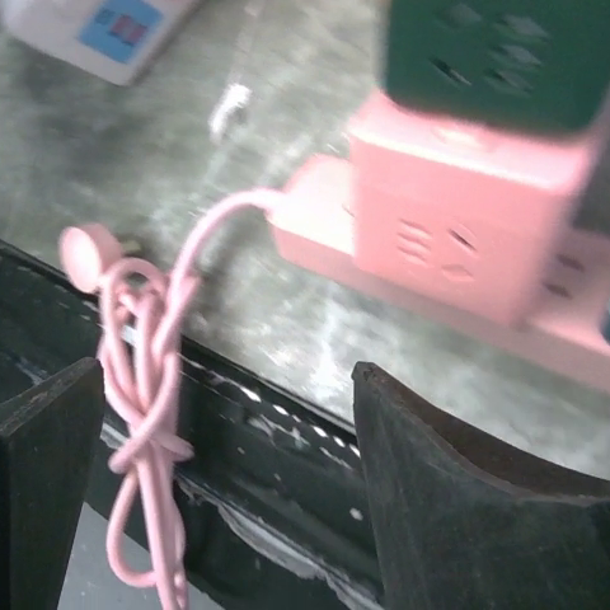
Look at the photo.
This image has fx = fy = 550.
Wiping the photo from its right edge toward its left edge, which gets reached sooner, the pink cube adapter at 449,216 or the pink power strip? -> the pink power strip
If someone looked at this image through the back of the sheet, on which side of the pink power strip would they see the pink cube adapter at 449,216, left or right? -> right
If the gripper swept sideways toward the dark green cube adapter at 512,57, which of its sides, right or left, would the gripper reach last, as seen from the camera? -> right
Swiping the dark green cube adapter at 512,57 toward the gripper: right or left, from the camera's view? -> left
